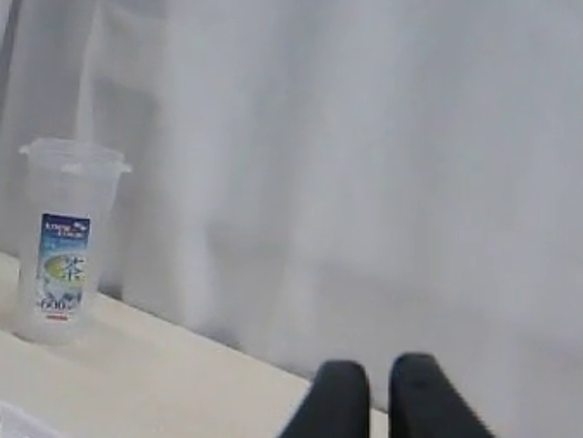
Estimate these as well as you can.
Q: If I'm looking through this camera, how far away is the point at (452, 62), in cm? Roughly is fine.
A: 72 cm
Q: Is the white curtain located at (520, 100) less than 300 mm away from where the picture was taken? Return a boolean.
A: false
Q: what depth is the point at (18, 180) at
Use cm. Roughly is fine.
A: 100 cm
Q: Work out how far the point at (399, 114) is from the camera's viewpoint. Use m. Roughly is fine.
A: 0.75 m
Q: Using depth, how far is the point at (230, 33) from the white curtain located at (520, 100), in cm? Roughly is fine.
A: 29 cm
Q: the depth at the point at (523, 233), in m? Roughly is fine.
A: 0.71 m
